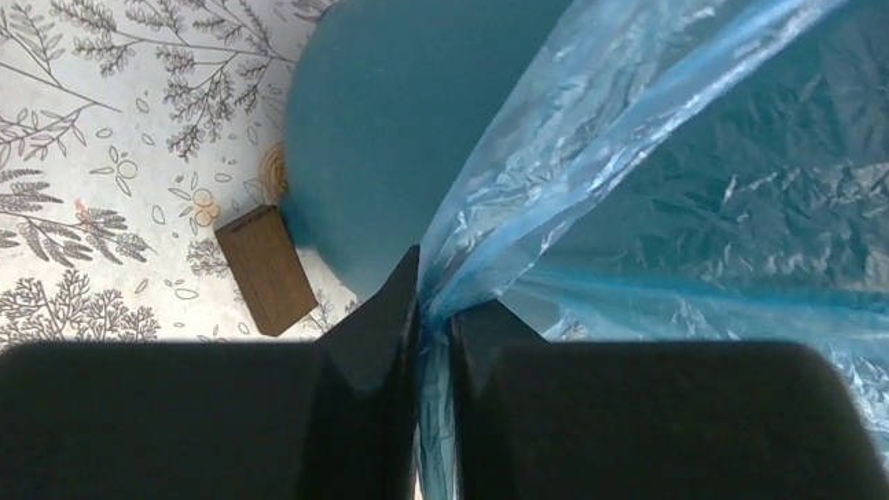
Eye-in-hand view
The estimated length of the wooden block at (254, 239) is 6.1 centimetres.
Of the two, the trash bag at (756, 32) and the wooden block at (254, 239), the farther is the wooden block.
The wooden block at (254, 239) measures 3.1 centimetres across.
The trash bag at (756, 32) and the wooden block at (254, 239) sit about 23.7 centimetres from each other.
